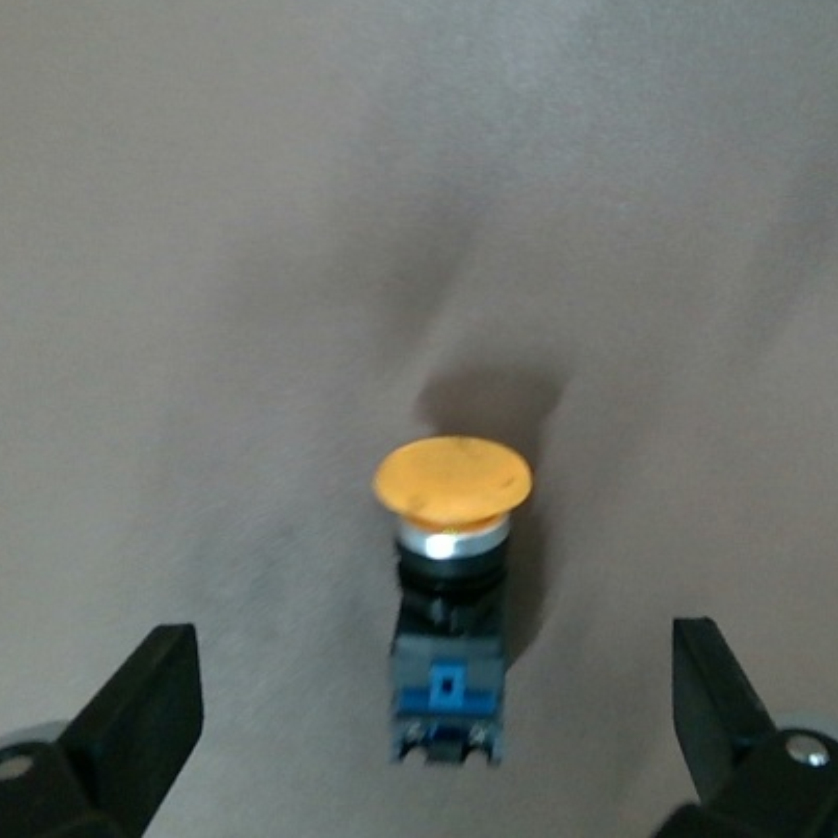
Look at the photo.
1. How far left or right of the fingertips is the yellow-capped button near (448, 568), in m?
right: 0.001 metres
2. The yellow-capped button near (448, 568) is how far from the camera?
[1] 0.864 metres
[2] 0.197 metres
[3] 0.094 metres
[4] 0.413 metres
[2]
